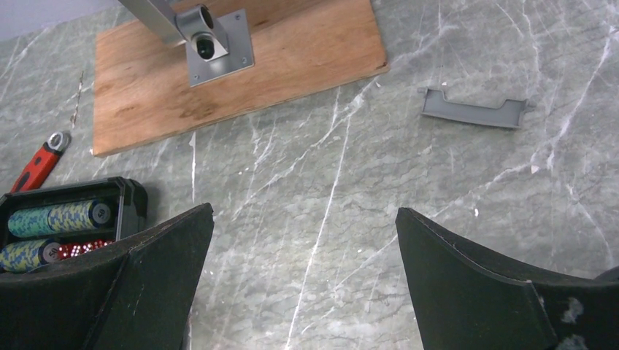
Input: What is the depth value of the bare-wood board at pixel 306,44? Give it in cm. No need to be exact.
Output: about 42 cm
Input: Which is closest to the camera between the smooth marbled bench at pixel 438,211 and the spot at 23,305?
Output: the spot at 23,305
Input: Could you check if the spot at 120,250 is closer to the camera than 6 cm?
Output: no
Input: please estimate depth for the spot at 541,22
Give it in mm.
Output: about 362 mm
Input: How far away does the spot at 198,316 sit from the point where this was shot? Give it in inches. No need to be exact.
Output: about 15 in
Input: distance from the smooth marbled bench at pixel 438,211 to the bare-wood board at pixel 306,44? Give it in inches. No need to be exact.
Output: about 11 in
